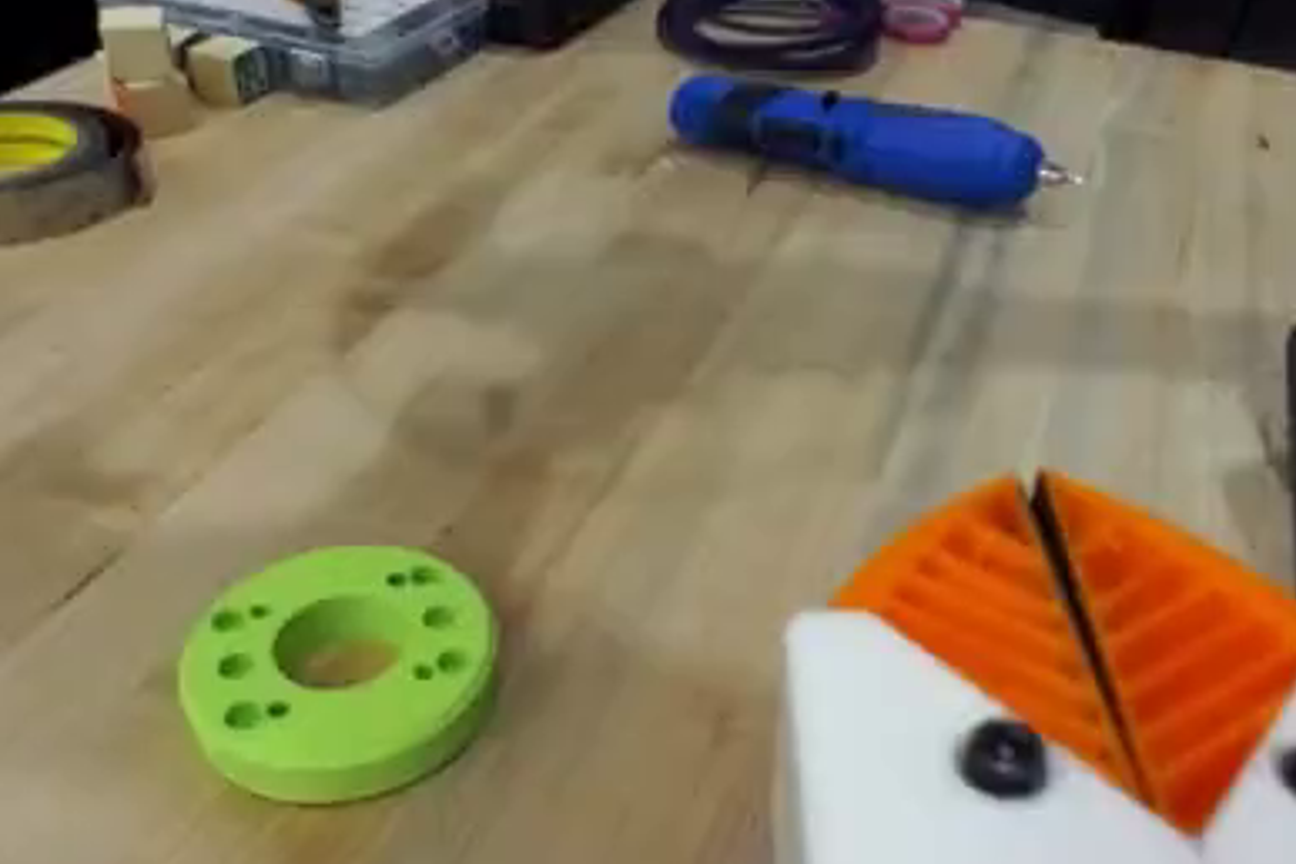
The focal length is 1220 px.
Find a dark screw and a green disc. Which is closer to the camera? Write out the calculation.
Dark screw: at (1002, 751), depth: about 11.1 cm
Green disc: at (339, 641), depth: about 37.4 cm
Comparison: 11.1 < 37.4
Closer to the camera: dark screw
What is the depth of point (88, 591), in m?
0.39
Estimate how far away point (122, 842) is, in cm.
31.9
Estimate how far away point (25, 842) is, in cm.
31.6
